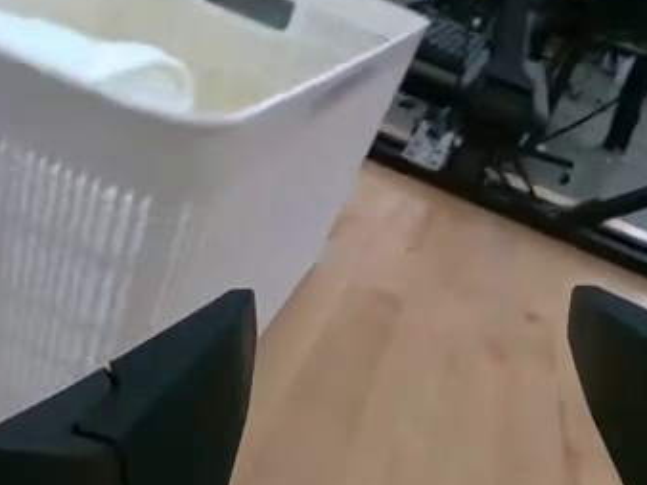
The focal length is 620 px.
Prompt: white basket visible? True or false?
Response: True

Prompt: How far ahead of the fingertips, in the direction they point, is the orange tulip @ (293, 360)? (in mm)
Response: Not found

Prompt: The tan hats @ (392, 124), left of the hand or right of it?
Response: Not visible

